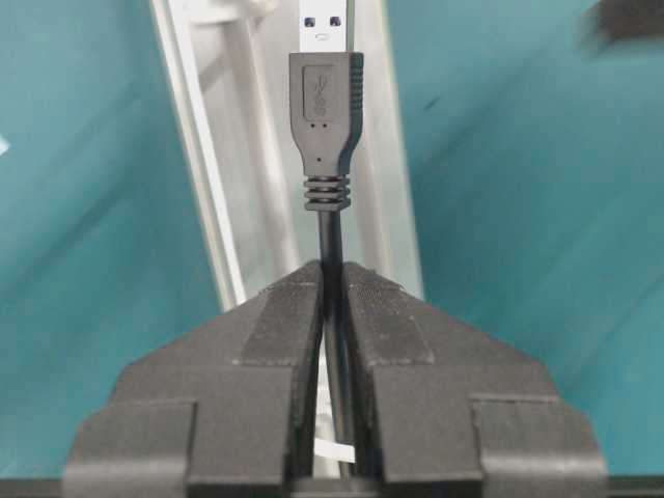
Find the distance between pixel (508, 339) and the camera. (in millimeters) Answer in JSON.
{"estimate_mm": 270}
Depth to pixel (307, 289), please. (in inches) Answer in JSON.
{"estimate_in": 5.1}
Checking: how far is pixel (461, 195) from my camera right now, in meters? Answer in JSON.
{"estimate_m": 0.245}
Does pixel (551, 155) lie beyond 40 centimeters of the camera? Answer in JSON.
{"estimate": false}
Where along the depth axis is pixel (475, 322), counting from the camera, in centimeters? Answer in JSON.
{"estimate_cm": 26.1}
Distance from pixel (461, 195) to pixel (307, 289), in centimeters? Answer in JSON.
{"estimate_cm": 12.9}
